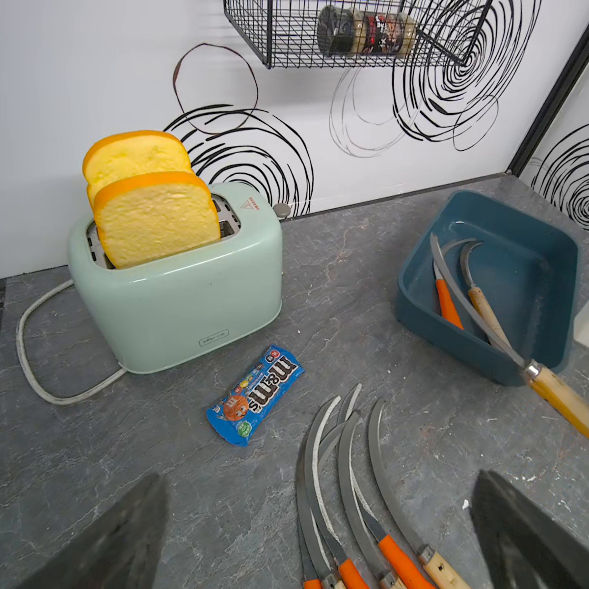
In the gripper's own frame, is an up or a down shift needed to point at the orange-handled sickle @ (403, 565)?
Go down.
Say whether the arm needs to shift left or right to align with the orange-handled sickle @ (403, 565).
I'd say right.
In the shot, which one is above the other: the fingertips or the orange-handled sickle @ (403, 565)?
In the shot, the fingertips are above the orange-handled sickle @ (403, 565).
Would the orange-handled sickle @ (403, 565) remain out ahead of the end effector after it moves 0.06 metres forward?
yes
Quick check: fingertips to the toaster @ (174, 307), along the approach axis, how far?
24.8 centimetres more.
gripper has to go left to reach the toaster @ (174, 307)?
yes
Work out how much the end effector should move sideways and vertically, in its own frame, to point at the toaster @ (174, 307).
Go 15.6 centimetres to the left and 8.1 centimetres down.
